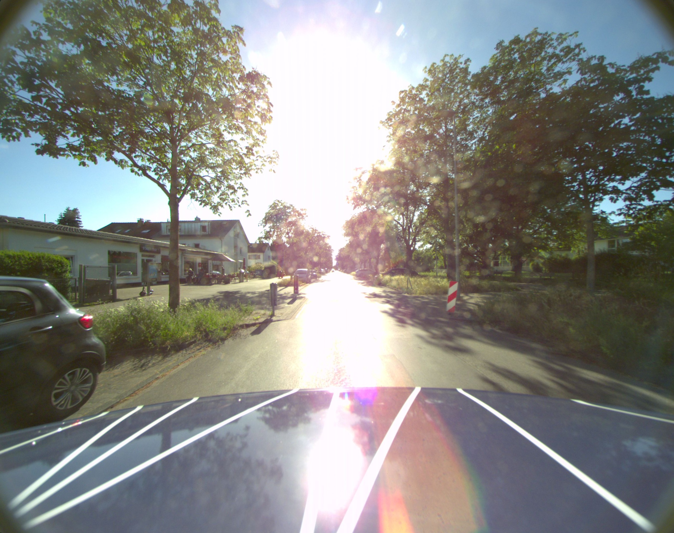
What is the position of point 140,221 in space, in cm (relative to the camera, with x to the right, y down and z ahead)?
(-3312, -797, 3963)

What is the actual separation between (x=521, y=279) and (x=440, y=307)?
45.3ft

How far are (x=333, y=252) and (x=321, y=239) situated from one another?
26922mm

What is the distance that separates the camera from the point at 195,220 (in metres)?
39.5

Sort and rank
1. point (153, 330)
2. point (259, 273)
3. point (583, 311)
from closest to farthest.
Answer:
point (153, 330), point (583, 311), point (259, 273)

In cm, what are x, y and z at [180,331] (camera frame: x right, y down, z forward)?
(-354, 139, 530)

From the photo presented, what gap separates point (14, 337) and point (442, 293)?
13.9 meters

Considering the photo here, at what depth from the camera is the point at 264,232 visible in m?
22.9

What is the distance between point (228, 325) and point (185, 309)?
7.42ft

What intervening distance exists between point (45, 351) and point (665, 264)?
21.4 metres

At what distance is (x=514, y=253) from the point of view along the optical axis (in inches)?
770

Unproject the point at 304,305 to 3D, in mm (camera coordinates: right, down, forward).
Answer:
(-1566, 1693, 10892)

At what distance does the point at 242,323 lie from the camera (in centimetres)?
664

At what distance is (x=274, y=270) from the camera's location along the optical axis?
36.8m

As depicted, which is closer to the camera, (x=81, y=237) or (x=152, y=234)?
(x=81, y=237)

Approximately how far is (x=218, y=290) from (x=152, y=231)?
30.9 m

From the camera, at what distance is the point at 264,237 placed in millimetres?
23249

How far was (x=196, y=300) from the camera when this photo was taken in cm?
1183

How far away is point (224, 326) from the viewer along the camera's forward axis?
606 cm

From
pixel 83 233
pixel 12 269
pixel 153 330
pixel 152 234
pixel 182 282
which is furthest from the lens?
pixel 152 234

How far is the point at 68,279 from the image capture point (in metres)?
8.83

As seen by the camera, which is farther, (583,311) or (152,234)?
(152,234)

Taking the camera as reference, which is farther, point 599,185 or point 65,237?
point 65,237
